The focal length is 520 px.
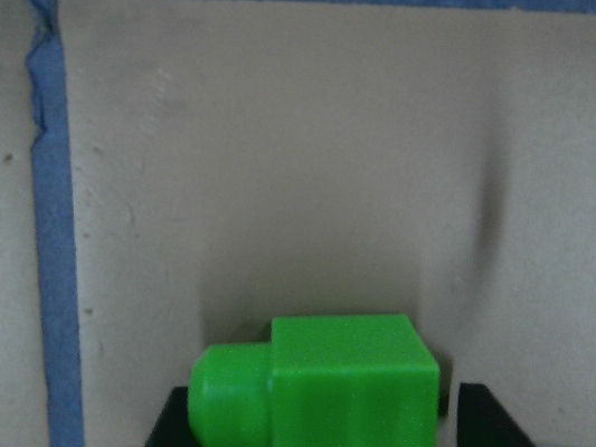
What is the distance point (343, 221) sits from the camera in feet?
0.460

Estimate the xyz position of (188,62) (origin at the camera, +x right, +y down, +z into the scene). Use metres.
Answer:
(-0.028, -0.041, 0.130)

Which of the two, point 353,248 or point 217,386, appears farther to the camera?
point 353,248

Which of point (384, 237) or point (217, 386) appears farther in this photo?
point (384, 237)

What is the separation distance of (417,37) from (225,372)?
96 millimetres

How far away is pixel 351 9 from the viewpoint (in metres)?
0.128

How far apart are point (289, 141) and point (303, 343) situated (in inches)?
2.04

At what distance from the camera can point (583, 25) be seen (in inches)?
5.17

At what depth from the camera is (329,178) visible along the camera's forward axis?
137 mm

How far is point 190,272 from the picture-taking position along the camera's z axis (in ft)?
0.465

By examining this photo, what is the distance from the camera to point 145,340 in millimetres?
146

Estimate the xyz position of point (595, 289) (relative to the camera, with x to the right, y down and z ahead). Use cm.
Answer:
(8.4, 1.9, 14.7)

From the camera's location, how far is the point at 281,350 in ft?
0.411

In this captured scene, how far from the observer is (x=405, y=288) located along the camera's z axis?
0.145 meters

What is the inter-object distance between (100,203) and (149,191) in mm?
14

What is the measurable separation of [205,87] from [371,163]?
0.048m

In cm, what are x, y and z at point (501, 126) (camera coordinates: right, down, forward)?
(5.4, -2.5, 13.6)

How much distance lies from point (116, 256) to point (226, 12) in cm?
7.0

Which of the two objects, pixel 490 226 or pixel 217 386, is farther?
pixel 490 226

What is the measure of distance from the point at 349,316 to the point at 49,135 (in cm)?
9.3

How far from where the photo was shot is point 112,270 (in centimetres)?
14.1
